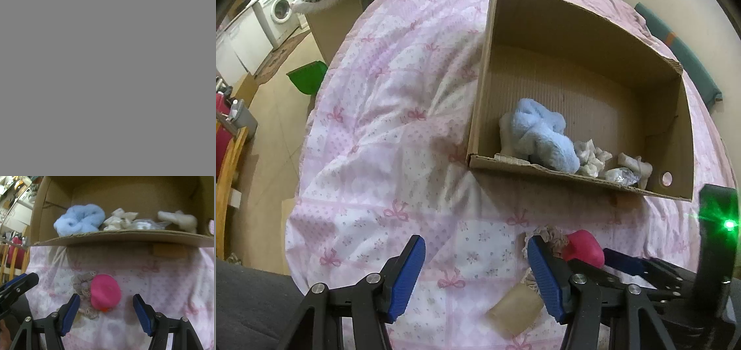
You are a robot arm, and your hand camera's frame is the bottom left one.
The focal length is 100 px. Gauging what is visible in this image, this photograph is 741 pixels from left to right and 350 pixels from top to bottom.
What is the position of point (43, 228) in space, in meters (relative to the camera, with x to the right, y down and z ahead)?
(-0.126, -0.072, 0.156)

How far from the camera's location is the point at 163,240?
0.099 metres

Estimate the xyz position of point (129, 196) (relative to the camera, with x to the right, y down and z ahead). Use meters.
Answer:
(0.042, -0.127, 0.149)

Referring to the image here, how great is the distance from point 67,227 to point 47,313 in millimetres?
190

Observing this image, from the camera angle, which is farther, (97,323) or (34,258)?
(34,258)

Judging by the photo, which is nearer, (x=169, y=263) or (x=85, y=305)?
(x=169, y=263)

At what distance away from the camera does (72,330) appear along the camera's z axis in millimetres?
136

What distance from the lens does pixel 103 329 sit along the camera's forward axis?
0.122 meters

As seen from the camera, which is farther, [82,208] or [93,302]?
[82,208]

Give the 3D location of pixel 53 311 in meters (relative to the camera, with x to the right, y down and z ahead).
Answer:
(-0.119, 0.103, 0.169)

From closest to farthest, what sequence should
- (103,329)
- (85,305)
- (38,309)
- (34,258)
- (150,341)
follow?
(150,341) → (103,329) → (85,305) → (38,309) → (34,258)

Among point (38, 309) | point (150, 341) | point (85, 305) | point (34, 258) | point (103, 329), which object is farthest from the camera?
point (34, 258)

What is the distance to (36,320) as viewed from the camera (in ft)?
0.194

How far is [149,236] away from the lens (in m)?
0.074

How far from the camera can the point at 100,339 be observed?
0.113m

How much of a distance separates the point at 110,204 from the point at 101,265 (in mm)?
122

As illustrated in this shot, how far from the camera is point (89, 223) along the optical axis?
151mm

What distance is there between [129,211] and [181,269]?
0.412 ft

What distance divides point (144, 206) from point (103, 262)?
0.123m

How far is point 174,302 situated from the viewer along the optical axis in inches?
3.80

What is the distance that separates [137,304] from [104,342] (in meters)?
0.083

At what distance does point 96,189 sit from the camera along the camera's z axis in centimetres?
17.7

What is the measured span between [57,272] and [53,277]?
0.058 ft
